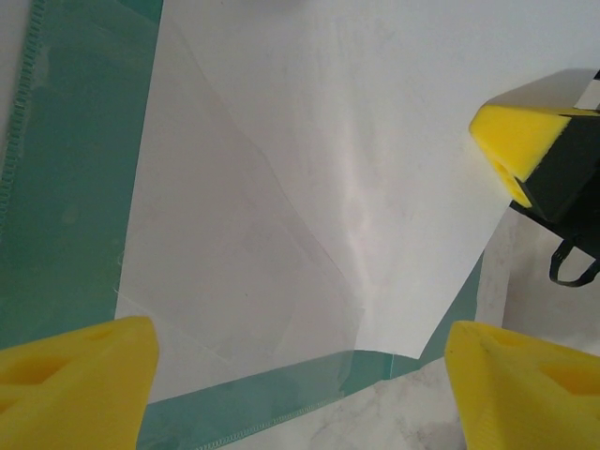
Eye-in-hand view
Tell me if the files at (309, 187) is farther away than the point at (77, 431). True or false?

True

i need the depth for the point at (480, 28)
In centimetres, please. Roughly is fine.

18 centimetres

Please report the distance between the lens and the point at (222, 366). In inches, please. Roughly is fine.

6 inches

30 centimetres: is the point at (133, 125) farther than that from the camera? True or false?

False

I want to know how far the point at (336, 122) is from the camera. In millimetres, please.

204 millimetres

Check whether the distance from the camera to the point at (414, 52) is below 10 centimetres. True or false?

False

